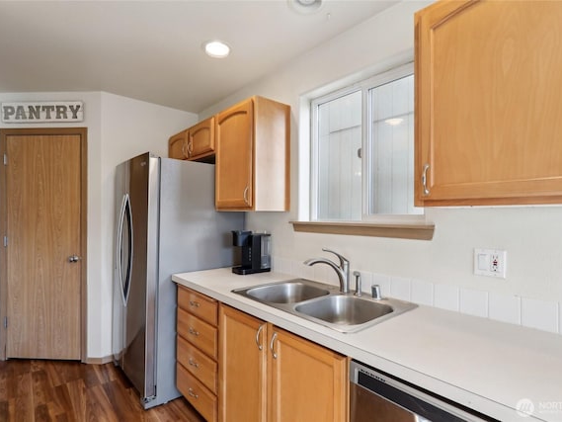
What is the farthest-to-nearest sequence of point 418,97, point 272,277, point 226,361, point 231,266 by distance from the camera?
point 231,266 > point 272,277 > point 226,361 > point 418,97

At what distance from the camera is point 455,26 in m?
1.02

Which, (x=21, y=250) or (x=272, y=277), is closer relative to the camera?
(x=272, y=277)

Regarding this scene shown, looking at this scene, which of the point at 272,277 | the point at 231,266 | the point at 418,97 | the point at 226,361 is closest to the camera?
the point at 418,97

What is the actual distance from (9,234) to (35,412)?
4.97 feet

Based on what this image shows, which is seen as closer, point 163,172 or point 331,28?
point 331,28

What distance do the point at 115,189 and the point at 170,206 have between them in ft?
3.26

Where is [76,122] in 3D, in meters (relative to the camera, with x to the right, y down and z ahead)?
(-1.78, -0.78, 2.78)

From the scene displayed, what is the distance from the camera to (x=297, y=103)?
6.92 ft

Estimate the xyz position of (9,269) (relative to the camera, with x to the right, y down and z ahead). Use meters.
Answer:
(-2.35, 0.50, 2.77)

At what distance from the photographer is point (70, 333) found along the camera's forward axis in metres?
2.77

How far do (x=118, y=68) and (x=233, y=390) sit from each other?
2271 mm

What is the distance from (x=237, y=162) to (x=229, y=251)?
28.9 inches

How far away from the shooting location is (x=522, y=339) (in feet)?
3.35

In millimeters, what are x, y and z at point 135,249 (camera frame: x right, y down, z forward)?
(-1010, 269, 2206)

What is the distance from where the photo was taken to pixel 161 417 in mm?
1985

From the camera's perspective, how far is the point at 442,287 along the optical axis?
136cm

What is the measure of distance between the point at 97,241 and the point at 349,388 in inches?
100

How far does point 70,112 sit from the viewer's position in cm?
277

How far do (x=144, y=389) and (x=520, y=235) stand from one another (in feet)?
7.37

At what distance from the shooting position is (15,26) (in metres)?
1.78

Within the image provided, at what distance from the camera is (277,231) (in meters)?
2.29

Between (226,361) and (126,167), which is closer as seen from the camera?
(226,361)
